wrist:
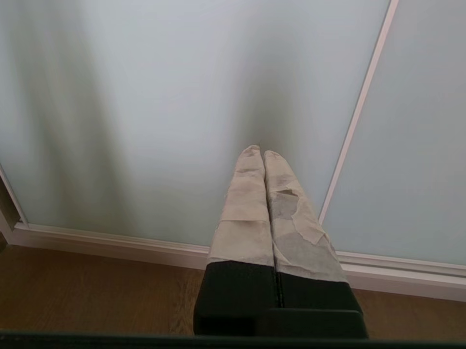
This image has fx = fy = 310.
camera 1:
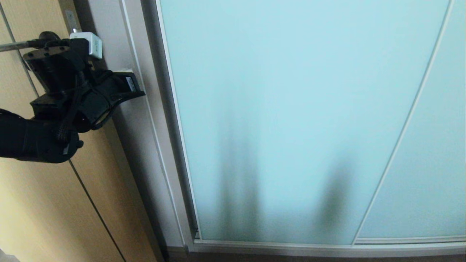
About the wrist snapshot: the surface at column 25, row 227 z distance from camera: 94.1 centimeters.
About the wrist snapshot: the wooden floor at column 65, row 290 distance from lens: 85.8 centimeters.
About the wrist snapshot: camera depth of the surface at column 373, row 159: 67.4 centimeters.
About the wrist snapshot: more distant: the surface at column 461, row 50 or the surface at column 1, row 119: The surface at column 1, row 119.
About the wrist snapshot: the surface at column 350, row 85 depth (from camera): 57.9 centimeters.
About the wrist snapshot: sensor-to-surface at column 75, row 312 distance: 81.1 centimeters.
